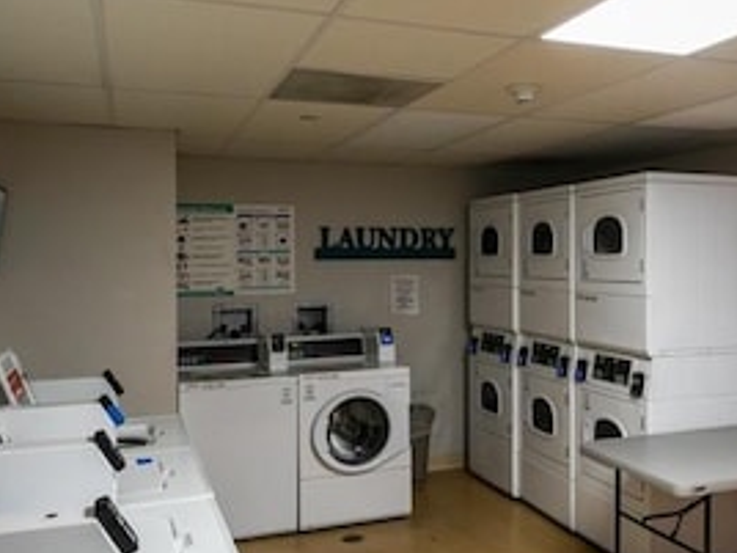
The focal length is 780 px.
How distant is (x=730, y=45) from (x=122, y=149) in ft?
10.0

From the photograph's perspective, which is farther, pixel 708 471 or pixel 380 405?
pixel 380 405

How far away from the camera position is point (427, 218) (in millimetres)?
5754

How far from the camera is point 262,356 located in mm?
4940

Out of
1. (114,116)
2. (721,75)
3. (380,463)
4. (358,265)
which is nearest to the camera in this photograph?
(721,75)

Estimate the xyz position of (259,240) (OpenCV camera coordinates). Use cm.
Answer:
(-71, -25, 540)

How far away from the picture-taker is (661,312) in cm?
378

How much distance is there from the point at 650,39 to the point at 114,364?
3128 millimetres

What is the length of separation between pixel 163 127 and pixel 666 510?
10.6 ft

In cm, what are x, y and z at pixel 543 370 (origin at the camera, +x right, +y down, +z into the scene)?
(110, 58, 474)

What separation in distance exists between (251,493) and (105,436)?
227cm

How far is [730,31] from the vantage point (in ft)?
7.40

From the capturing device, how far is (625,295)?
393 centimetres

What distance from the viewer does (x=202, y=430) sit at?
4500mm

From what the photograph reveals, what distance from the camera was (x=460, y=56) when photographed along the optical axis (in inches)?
101

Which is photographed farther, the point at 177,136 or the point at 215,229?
the point at 215,229

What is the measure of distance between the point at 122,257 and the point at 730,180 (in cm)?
323

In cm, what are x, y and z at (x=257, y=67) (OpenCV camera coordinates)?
(-38, -74, 277)

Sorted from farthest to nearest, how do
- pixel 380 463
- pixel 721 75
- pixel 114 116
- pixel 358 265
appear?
1. pixel 358 265
2. pixel 380 463
3. pixel 114 116
4. pixel 721 75

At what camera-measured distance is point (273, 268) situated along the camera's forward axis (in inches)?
214

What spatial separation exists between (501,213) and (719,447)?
7.51ft

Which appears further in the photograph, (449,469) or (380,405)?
(449,469)

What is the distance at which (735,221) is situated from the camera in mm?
3908
